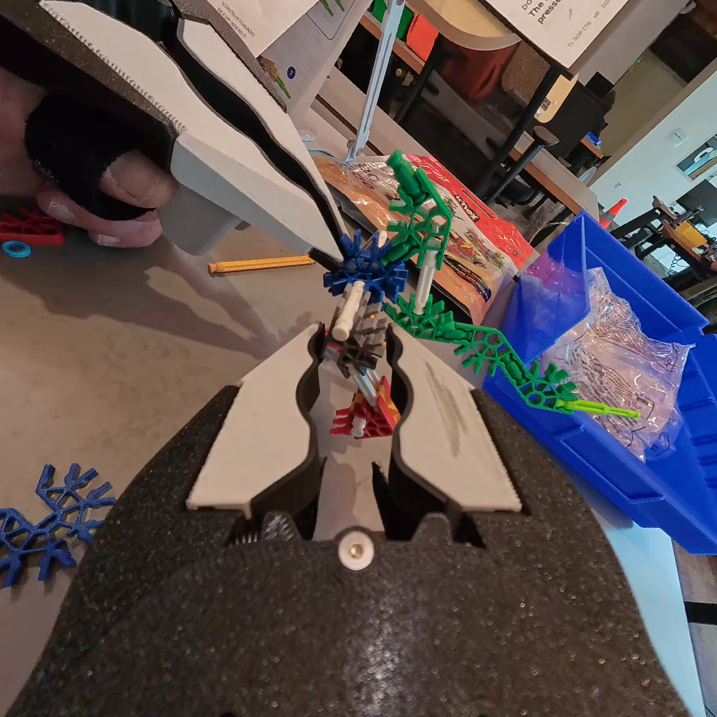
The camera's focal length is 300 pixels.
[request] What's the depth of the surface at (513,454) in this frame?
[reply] about 7.3cm
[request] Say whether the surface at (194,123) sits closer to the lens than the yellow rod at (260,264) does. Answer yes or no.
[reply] yes
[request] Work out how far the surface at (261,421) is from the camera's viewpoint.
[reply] about 8.1cm
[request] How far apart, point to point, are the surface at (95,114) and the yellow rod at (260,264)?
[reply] about 12.8cm
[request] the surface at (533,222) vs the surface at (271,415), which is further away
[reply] the surface at (533,222)
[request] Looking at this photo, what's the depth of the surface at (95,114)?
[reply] about 8.9cm
